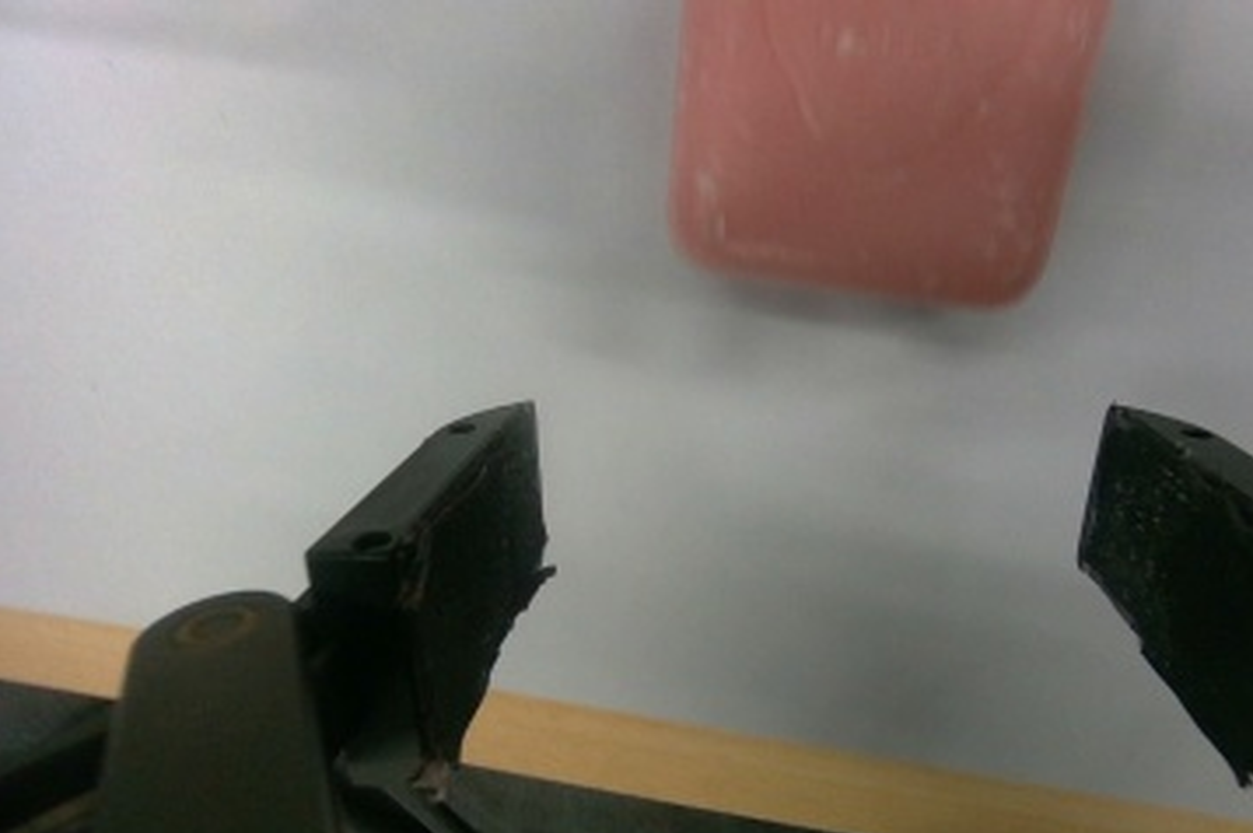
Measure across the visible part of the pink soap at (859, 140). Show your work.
Physical size ≈ 5.0 cm
Edges: (677, 128), (1072, 156)
Size in the image = √((1072 − 677)² + (156 − 128)²) = 396 px
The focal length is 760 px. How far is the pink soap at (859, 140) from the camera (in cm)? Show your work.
Distance from the camera = focal length × physical size ÷ size in the image = 760 × 5.0 ÷ 396 = 9.6 cm
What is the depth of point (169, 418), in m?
0.152
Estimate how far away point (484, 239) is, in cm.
13.4
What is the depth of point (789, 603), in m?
0.157
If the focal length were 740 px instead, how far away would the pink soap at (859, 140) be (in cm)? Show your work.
Distance from the camera = focal length × physical size ÷ size in the image = 740 × 5.0 ÷ 396 = 9.3 cm
